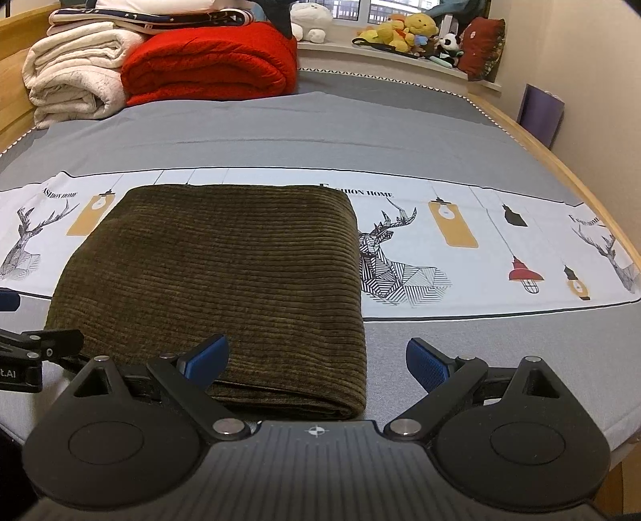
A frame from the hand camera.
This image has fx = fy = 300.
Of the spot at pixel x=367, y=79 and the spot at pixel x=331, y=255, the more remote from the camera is the spot at pixel x=367, y=79.
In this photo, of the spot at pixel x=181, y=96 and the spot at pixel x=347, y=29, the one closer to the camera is the spot at pixel x=181, y=96.
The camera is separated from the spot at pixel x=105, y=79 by 26.0 inches.
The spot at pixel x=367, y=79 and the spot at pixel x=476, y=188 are 35.2 inches apart.
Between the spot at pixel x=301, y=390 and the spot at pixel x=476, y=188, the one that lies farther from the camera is the spot at pixel x=476, y=188.
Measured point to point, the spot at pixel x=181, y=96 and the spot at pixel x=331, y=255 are 33.6 inches apart.
